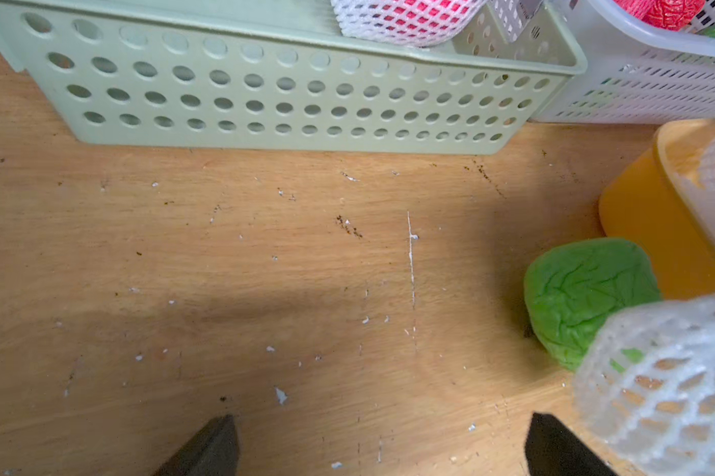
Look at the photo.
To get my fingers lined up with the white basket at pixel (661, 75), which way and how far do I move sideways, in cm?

right 20.6

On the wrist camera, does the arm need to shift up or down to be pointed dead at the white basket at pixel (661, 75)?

up

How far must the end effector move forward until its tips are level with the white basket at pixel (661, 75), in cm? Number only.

20.9

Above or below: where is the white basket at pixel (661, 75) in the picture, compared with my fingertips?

above

